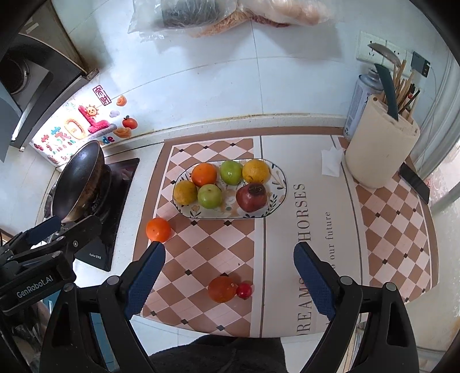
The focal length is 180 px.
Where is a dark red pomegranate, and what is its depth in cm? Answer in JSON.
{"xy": [250, 197], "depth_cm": 35.1}
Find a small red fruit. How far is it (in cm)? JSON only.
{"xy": [244, 290], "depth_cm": 30.8}
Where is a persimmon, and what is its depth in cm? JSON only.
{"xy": [222, 289], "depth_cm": 29.5}
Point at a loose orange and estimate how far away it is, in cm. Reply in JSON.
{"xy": [157, 229], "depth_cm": 38.2}
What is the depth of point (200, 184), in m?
0.418
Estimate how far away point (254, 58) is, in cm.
33.0
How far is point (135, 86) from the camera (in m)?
0.388
